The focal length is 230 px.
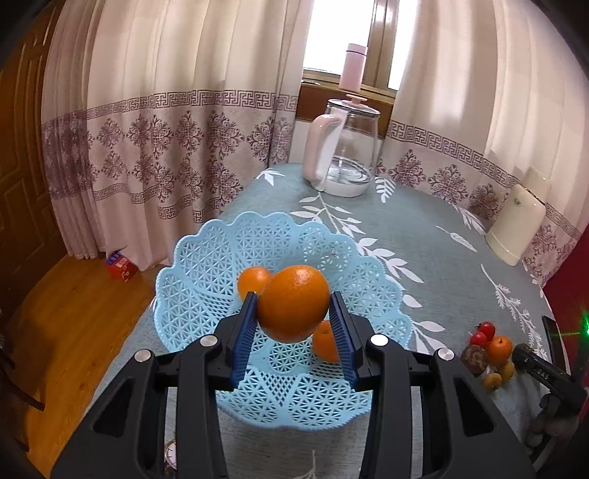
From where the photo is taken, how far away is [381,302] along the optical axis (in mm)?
211

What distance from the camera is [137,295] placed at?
949 millimetres

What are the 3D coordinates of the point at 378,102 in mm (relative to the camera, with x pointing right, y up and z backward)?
(244, 393, -521)

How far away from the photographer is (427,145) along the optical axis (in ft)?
1.76

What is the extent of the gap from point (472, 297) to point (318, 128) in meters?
0.38

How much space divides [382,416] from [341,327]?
0.05 meters

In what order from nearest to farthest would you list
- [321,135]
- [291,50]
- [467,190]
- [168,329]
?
[168,329] < [321,135] < [291,50] < [467,190]

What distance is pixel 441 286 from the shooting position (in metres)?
0.28

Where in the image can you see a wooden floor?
(66, 320)

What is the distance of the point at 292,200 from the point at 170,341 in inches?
12.38

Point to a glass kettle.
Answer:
(342, 147)

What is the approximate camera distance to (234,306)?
209mm

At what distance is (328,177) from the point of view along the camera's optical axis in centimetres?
44.6

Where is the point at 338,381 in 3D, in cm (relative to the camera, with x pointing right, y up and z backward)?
(3.8, -11.4, -15.8)

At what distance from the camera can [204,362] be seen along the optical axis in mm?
63

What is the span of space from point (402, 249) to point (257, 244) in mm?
236

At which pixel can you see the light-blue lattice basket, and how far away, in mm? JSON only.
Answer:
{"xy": [191, 279], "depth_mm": 187}

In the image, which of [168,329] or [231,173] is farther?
[231,173]

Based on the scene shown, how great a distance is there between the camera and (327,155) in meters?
0.41

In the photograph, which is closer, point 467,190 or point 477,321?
point 477,321
